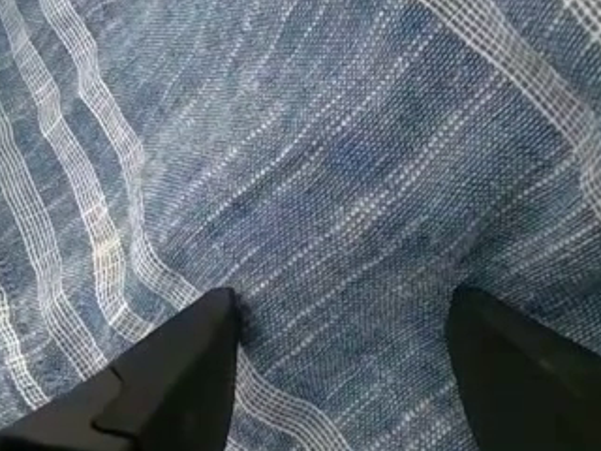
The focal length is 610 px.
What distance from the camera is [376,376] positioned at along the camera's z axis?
115 mm

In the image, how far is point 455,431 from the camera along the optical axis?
10.8 centimetres

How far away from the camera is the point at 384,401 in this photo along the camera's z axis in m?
0.114

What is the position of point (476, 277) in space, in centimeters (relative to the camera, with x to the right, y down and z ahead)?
(3.0, 0.9, 10.5)

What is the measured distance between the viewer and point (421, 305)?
11.0 centimetres

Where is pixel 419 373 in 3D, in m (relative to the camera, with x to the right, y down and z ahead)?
(0.022, 0.027, 0.112)

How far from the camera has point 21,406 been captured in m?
0.159

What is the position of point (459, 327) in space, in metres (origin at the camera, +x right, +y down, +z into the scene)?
(0.026, 0.017, 0.100)

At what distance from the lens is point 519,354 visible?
0.262ft

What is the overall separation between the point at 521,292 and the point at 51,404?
2.87 inches

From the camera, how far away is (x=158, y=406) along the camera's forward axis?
6.3cm

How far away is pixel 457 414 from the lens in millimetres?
108

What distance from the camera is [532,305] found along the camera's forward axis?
0.329 ft

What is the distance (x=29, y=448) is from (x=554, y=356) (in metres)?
0.063
